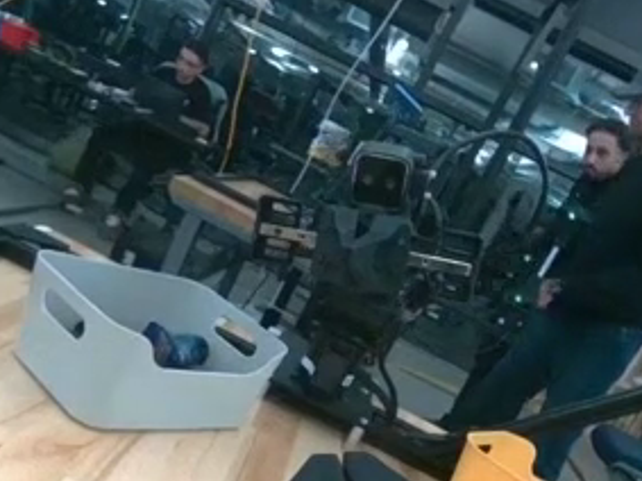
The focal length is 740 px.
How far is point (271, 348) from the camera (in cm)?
66.4
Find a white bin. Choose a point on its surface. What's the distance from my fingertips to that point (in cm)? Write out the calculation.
Where the fingertips would meet: at (347, 471), depth ≈ 11.0 cm
White bin: at (85, 350), depth ≈ 51.7 cm
Ahead = object depth - fingertip depth = 51.7 - 11.0 = 40.7 cm
Right of the fingertips ≈ -14.7 cm
Down from the fingertips ≈ -1.4 cm
Straight-line distance = √(ahead² + right² + down²) = √(40.7² + (-14.7)² + (-1.4)²) = 43.3 cm
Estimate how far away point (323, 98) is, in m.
4.565
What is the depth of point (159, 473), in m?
0.518
